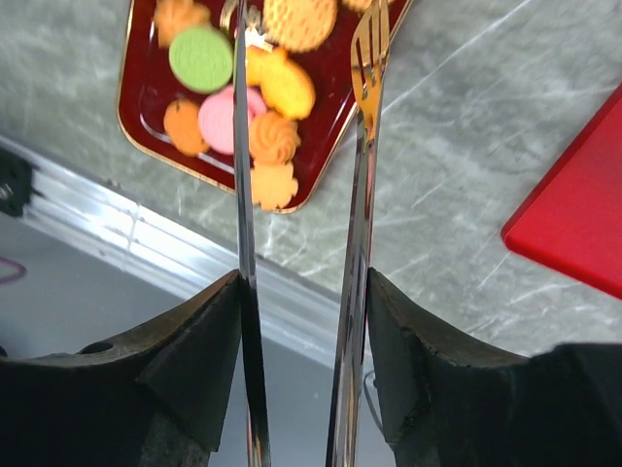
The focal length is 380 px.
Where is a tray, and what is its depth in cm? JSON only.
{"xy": [150, 87], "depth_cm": 29.7}
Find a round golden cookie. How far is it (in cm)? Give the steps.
Pixel: (298, 24)
Opposite edges: (265, 26), (333, 26)
Size in pixels = 333 − 265 = 68 px
Physical size ≈ 4.5 cm
Distance = focal length × physical size ÷ size in pixels = 380 × 4.5 ÷ 68 = 25.1 cm
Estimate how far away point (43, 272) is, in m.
0.431
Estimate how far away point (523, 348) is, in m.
0.385
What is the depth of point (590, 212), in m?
0.297
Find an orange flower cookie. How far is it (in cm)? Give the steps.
Pixel: (273, 182)
Opposite edges: (274, 165), (274, 208)
Size in pixels = 208 − 165 = 43 px
Physical size ≈ 3.4 cm
Distance = focal length × physical size ÷ size in pixels = 380 × 3.4 ÷ 43 = 30.0 cm
